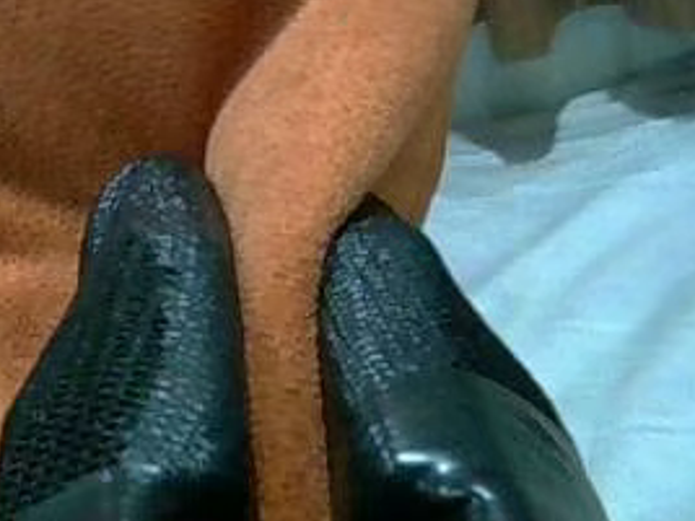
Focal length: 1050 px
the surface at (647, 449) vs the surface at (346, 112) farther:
The surface at (647, 449)
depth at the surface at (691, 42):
0.918 m
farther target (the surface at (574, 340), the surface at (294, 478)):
The surface at (574, 340)
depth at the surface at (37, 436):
0.065 m
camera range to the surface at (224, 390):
0.067 m
